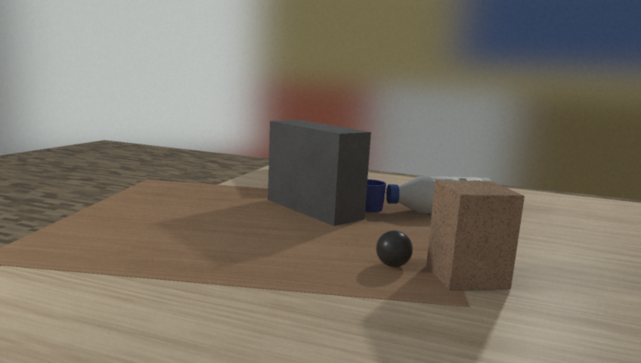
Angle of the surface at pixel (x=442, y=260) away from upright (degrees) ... 0°
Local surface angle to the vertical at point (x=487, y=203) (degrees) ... 0°
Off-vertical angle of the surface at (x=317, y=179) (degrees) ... 0°
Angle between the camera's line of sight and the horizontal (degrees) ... 12°
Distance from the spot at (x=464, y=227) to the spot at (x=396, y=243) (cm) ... 7.8 cm
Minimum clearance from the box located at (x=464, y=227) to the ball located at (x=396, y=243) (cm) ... 1.9 cm
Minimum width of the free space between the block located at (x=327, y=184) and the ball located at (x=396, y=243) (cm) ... 12.7 cm
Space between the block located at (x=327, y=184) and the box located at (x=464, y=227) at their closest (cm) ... 16.2 cm
